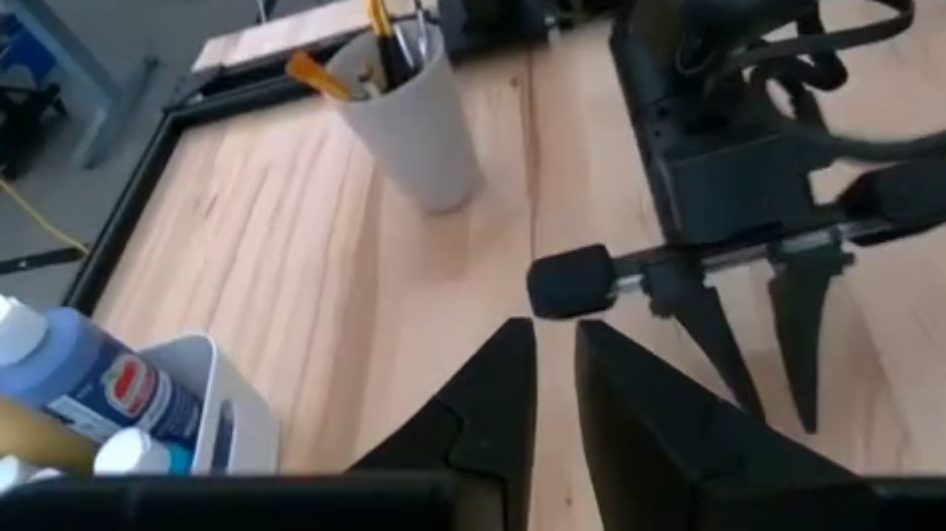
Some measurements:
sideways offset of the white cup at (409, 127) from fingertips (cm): left: 7.1
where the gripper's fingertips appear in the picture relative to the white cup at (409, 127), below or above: below
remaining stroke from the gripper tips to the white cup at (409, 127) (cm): 34.3
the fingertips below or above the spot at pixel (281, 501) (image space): above
